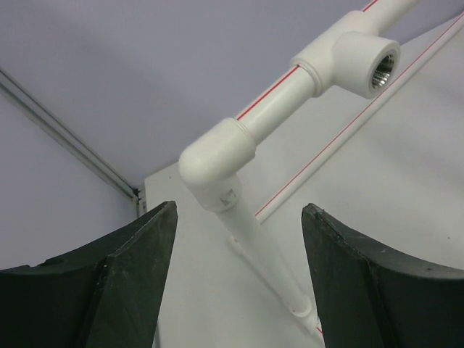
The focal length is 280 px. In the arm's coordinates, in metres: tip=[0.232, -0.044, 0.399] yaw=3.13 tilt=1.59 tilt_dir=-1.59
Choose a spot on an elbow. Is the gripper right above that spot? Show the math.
Elbow: pixel (217, 163)
Going straight down, the gripper lands at: (333, 347)
Gap right in the picture ≈ -0.013 m
Gap up in the picture ≈ 0.038 m
Picture right, in the arm's axes = (cos(yaw), sin(yaw)) = (cos(3.13), sin(3.13)) = (-1.000, 0.012)
Picture up, in the arm's axes = (-sin(yaw), cos(yaw)) = (-0.012, -1.000)
Move = gap right * picture right + gap up * picture up = -0.013 * (-1.000, 0.012) + 0.038 * (-0.012, -1.000) = (0.013, -0.038) m
Goal = tip + move = (0.232, -0.044) + (0.013, -0.038) = (0.245, -0.082) m
Distance to move = sqrt(0.013^2 + (-0.038)^2) = 0.040 m
Lined up (within 0.02 m)? 0.040 >= 0.02, so no
